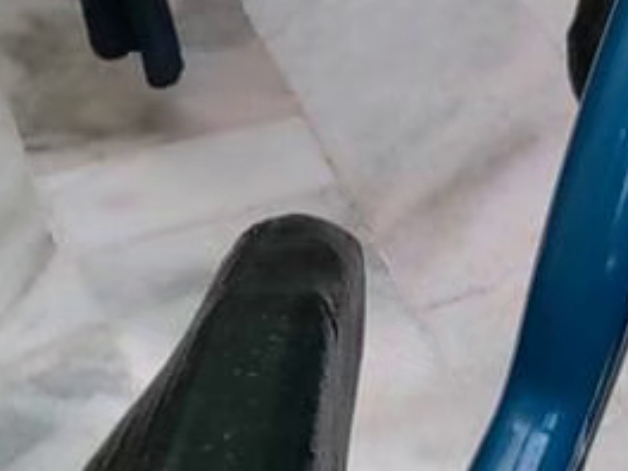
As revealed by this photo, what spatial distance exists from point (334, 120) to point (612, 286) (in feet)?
3.469

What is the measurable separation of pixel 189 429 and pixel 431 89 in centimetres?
111.9

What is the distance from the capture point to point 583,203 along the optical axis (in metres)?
0.098

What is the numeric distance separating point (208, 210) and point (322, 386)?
103.1 centimetres

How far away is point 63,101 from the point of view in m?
1.207

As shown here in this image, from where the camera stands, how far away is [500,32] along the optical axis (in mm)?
1195

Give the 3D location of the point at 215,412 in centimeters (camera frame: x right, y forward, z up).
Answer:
(-0.6, 6.4, -1.1)

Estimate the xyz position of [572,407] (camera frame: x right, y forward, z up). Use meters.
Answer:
(0.027, 0.098, -0.018)

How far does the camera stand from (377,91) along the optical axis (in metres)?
1.163

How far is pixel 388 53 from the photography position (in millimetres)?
1196

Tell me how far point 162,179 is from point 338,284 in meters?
1.059

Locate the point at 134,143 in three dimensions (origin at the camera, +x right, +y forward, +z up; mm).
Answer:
(-207, 1159, 107)

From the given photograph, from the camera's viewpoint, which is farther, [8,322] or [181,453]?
[8,322]

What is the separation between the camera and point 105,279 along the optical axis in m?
1.061

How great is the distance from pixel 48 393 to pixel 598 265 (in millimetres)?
960

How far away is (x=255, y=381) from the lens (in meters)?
0.066

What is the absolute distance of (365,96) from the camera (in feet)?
3.806

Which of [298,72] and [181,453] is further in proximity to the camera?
[298,72]

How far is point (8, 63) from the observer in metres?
1.252

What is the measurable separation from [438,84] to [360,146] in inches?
5.16
